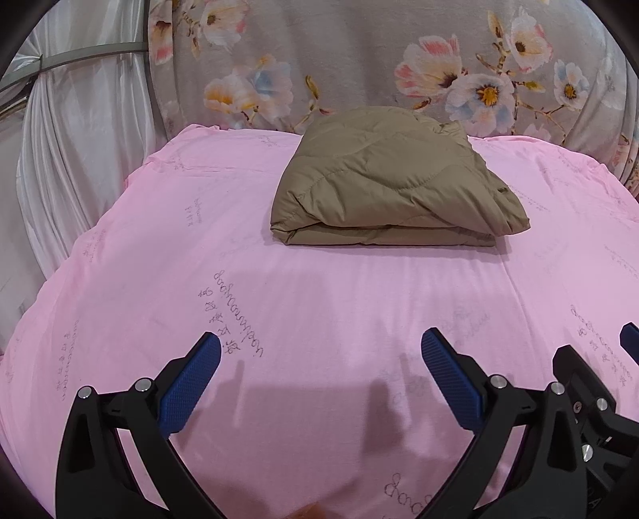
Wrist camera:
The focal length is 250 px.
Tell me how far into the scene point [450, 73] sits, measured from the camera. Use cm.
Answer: 41.0 cm from the camera.
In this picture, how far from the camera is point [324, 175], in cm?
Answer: I'd say 23.3 cm.
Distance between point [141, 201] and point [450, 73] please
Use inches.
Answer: Approximately 30.1 in.
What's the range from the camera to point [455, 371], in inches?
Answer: Somewhere near 2.9 in.
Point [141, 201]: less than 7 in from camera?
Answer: No
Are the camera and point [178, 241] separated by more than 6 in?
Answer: Yes
